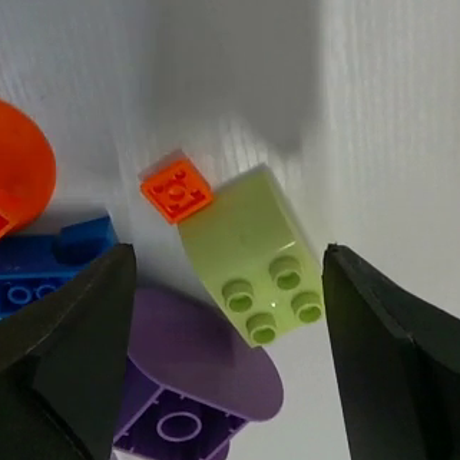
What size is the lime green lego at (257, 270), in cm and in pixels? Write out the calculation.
Real size: about 5.1 cm
Edges: (218, 191), (287, 330)
Size in pixels = sqrt((287 - 218)^2 + (330 - 191)^2) = 155 px
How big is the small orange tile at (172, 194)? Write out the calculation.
Real size: about 1.8 cm
Edges: (155, 206), (202, 175)
Size in pixels = sqrt((202 - 155)^2 + (206 - 175)^2) = 56 px
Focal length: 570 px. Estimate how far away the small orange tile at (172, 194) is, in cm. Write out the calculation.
Distance from the camera = focal length * real size / size in pixels = 570 * 1.8 / 56 = 18.3 cm
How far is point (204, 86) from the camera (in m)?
0.16
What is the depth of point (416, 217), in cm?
19.0
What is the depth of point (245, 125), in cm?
16.5
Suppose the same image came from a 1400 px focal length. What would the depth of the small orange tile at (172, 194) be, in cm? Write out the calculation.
Distance from the camera = focal length * real size / size in pixels = 1400 * 1.8 / 56 = 45.0 cm
